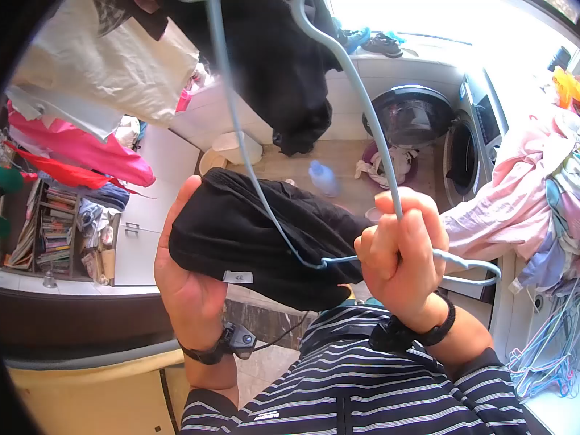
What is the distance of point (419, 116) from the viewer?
0.758 meters

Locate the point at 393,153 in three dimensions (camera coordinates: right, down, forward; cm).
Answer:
(59.3, -37.8, 115.4)

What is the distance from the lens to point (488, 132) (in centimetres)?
45.3

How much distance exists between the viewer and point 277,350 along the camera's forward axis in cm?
123.5

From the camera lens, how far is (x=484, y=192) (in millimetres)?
451

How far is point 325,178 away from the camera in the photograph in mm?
1109

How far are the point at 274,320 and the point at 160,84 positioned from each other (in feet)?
4.415

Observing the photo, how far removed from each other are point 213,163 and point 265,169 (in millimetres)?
511

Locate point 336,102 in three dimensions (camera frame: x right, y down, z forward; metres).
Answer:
(0.277, -0.740, 1.260)

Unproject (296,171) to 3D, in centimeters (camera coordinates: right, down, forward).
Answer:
(4.6, -32.3, 154.8)

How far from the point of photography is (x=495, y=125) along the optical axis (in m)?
0.408

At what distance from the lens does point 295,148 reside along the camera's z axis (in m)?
0.530

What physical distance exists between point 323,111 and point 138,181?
0.867 meters

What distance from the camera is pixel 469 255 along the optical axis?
0.520m

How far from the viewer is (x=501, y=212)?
364 millimetres
